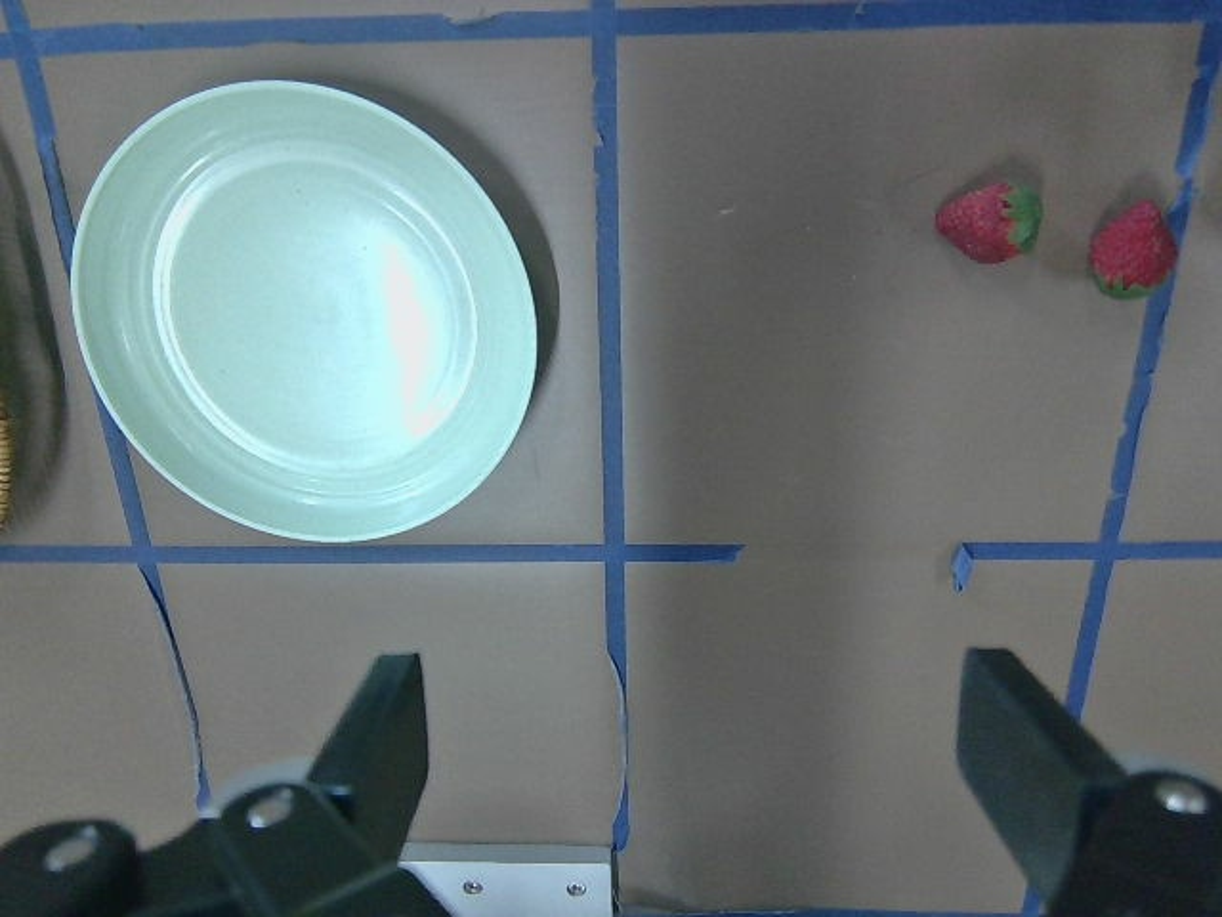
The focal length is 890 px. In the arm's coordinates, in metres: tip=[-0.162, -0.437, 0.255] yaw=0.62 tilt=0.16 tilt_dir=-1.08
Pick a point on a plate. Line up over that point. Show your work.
Plate: at (302, 310)
Where the gripper would land: (675, 338)
Error right in the picture: about -0.164 m
Error up in the picture: about 0.016 m
Picture right, in the arm's axes = (cos(yaw), sin(yaw)) = (cos(0.62), sin(0.62)) = (0.814, 0.581)
Picture up, in the arm's axes = (-sin(yaw), cos(yaw)) = (-0.581, 0.814)
Move = error right * picture right + error up * picture up = -0.164 * (0.814, 0.581) + 0.016 * (-0.581, 0.814) = (-0.143, -0.082) m
Goal = tip + move = (-0.162, -0.437) + (-0.143, -0.082) = (-0.305, -0.519) m
Length of the move = sqrt((-0.143)^2 + (-0.082)^2) = 0.165 m
Lined up to begin with (within 0.02 m)? 0.165 >= 0.02, so no
